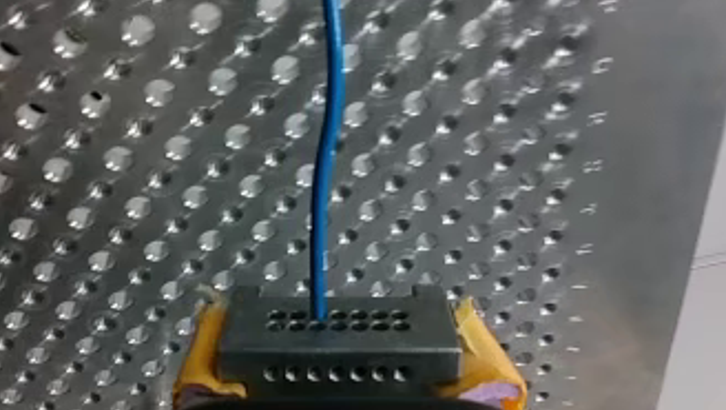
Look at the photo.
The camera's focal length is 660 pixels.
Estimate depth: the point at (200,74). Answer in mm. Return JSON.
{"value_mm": 208}
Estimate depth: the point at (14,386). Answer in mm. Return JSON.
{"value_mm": 270}
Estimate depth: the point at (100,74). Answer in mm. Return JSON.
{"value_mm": 202}
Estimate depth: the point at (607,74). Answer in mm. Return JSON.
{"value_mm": 234}
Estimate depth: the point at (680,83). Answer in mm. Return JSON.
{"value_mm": 241}
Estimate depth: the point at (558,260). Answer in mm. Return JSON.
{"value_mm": 280}
